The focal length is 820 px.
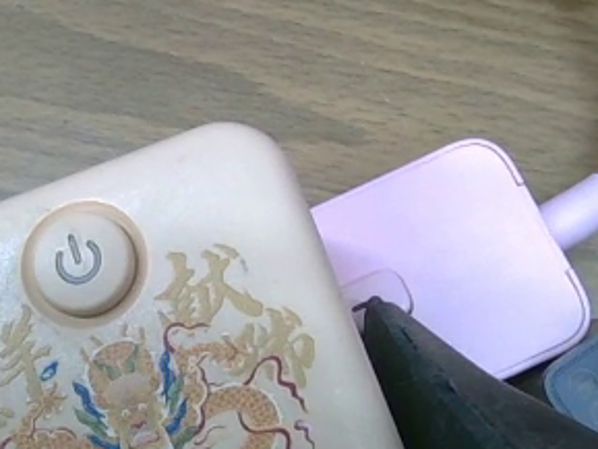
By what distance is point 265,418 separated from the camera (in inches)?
3.99

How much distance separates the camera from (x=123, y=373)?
101 millimetres

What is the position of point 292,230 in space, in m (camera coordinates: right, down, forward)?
(-0.001, 0.001, 0.108)

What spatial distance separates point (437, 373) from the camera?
114 millimetres

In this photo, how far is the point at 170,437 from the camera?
0.100 m

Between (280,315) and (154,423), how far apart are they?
0.82 inches

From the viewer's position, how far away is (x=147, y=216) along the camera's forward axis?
0.349 feet

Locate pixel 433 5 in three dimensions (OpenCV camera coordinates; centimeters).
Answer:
(3.3, -5.5, 21.1)

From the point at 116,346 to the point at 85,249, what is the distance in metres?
0.013

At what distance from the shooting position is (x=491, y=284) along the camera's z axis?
168mm

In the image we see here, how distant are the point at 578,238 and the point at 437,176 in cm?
3.2

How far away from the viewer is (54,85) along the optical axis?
0.674ft

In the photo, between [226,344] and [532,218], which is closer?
[226,344]

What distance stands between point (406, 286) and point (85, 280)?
8.3 cm

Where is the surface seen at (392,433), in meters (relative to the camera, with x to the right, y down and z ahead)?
(0.011, 0.026, 0.105)

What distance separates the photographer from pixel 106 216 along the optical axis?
104 millimetres

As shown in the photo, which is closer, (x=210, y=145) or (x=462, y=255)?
(x=210, y=145)

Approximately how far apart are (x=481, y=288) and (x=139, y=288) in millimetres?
86

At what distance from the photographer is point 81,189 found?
0.107m
